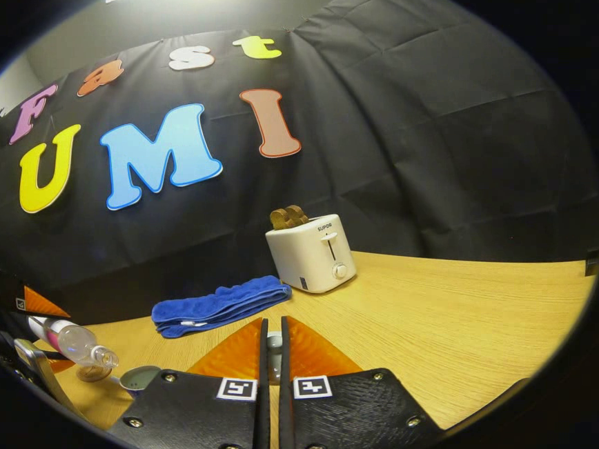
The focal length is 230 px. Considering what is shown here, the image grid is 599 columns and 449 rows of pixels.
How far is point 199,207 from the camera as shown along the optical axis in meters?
0.615

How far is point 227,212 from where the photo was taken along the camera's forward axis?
650 mm

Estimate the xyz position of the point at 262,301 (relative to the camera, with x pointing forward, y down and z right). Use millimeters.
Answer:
(460, 197, -79)

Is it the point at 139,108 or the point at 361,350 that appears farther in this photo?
the point at 139,108

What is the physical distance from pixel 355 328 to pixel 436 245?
423mm

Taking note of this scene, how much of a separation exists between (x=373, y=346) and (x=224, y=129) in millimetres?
788

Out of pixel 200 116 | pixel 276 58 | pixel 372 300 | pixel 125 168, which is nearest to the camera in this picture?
pixel 372 300

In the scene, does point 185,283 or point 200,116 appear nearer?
point 185,283

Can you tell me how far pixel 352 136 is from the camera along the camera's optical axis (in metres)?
0.718

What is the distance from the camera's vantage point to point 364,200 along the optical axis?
2.394 ft

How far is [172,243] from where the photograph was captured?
1.877 feet

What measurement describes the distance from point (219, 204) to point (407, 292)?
1.868 ft

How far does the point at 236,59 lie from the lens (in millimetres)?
743

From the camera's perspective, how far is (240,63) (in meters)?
0.745

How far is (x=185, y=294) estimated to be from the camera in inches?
22.76

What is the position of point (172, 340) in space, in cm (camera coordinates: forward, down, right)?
(34.9, 28.4, -26.1)

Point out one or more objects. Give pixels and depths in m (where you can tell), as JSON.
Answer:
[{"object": "folded blue towel", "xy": [219, 305], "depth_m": 0.452}, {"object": "black cloth wall", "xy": [416, 141], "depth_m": 0.535}, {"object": "white toaster", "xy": [312, 252], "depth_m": 0.445}, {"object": "teapot lid", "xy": [273, 345]}]

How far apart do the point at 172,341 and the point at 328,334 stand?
329mm
